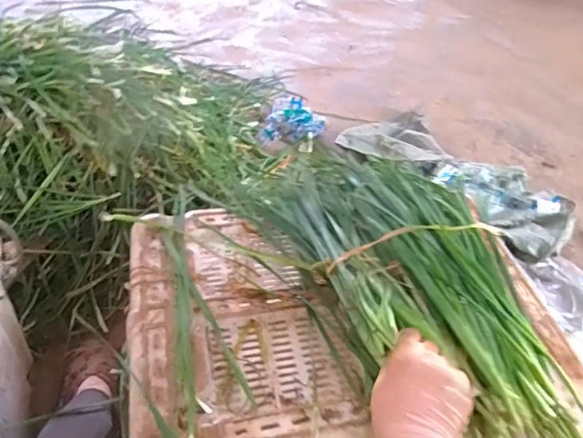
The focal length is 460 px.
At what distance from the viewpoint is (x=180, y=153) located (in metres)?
1.165

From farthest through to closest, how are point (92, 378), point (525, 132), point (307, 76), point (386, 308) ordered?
1. point (307, 76)
2. point (525, 132)
3. point (92, 378)
4. point (386, 308)

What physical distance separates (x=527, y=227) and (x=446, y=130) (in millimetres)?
492

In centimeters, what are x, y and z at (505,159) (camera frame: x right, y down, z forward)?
(73.0, -20.3, 158.4)

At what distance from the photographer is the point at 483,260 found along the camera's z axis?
0.705m

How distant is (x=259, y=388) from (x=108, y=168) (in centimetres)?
68.1

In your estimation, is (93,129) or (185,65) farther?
(185,65)

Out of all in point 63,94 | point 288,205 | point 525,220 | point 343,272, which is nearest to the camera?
point 343,272

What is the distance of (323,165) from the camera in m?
0.857

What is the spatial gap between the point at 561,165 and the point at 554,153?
0.053 m

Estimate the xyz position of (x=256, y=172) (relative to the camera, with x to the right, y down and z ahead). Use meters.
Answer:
(-0.103, -0.138, 1.369)

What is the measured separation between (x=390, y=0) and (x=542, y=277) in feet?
5.657

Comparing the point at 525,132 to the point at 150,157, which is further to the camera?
the point at 525,132

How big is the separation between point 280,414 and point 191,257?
0.255m

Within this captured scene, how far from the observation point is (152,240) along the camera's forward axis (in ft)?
2.264

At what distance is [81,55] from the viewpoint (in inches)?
40.07

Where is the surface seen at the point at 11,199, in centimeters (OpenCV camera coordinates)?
(-58.1, -4.1, 96.2)

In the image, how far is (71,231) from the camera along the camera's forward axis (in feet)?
3.302

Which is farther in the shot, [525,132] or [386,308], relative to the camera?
[525,132]

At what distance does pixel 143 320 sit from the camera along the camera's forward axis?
59.8 centimetres

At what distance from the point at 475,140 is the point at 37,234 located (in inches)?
53.40

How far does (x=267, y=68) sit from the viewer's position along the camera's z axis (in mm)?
1832

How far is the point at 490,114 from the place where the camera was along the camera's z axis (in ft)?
5.349
